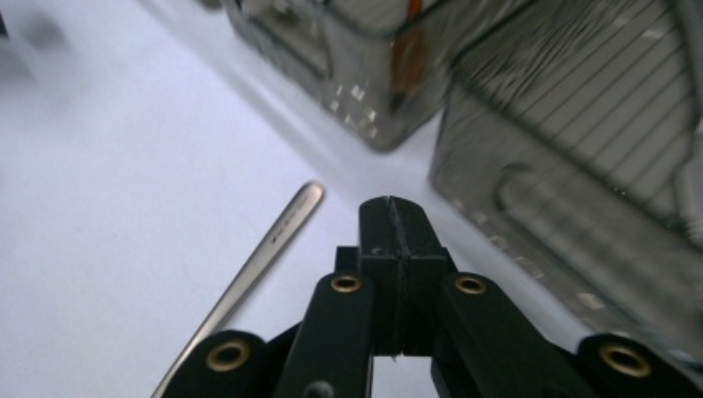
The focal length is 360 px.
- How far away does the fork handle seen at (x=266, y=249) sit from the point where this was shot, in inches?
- About 6.8in
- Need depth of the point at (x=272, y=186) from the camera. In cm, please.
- About 19.0cm
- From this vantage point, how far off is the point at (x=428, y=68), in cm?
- About 15.9cm
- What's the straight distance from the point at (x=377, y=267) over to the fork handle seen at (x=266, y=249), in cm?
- About 11.1cm
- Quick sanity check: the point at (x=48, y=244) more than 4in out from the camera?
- Yes
